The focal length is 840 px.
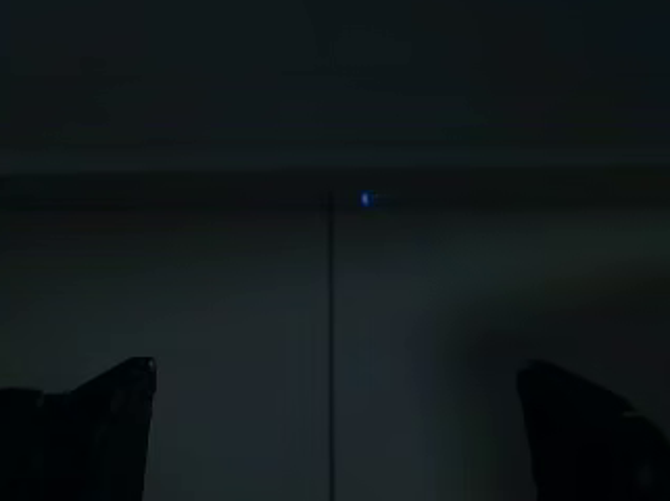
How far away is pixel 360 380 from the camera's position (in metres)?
0.69

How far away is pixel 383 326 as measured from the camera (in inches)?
27.70

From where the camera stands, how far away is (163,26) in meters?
0.48

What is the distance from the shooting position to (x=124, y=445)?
9.2 cm

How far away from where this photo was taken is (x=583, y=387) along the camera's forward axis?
3.78 inches

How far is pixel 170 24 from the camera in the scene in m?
0.48

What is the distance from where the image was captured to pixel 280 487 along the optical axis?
670 millimetres

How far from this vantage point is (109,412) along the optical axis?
87mm

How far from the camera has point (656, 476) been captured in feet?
0.26
